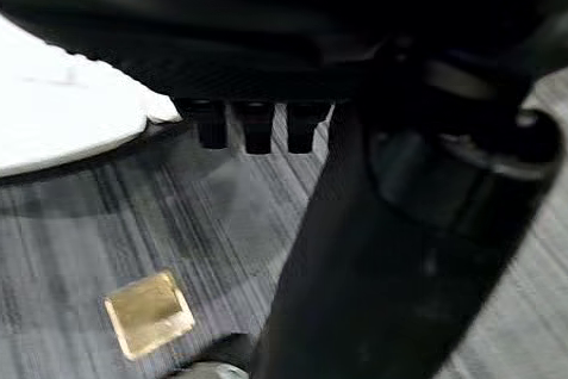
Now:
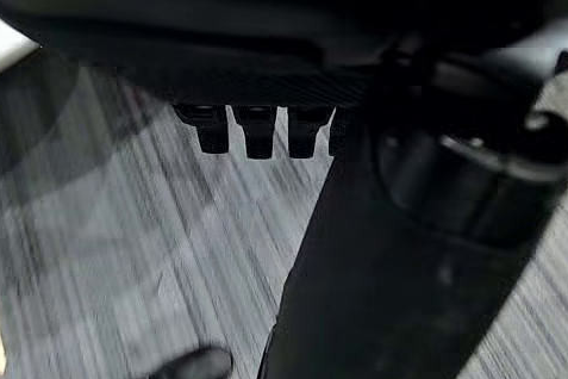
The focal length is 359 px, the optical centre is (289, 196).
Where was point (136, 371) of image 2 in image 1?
hidden
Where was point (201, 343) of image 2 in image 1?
hidden
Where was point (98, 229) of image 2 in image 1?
[242, 207]
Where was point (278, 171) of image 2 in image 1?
hidden
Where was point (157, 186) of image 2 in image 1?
[282, 170]
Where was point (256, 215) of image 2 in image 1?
hidden
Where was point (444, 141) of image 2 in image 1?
on the gripper
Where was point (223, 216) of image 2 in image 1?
hidden
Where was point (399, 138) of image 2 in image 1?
on the gripper
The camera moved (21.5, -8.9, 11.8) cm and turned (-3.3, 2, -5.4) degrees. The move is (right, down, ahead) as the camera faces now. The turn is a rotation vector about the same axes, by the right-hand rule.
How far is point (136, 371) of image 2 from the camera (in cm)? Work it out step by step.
In image 1: hidden, so can't triangulate
Depth ≈ 56.5 cm
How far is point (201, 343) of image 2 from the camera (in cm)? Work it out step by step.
In image 1: hidden, so can't triangulate
Depth ≈ 59.1 cm
